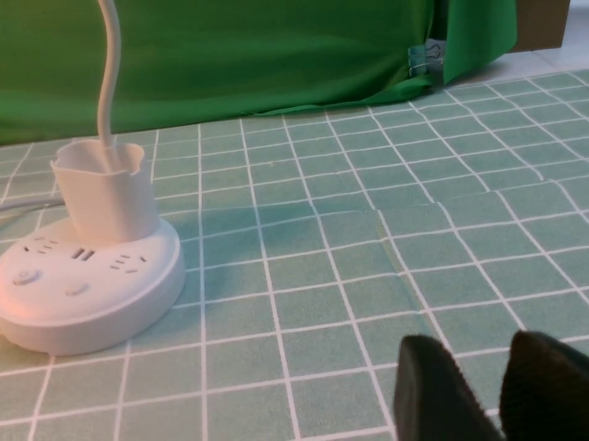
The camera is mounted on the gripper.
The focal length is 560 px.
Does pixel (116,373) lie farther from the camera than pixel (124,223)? No
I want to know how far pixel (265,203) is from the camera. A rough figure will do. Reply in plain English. 49 cm.
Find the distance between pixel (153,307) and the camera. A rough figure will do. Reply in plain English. Around 36 cm.
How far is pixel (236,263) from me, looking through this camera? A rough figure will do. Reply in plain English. Pixel (236,263) sits about 42 cm away.
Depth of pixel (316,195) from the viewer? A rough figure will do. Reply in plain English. I'd estimate 49 cm.
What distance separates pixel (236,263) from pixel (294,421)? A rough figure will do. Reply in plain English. roughly 15 cm
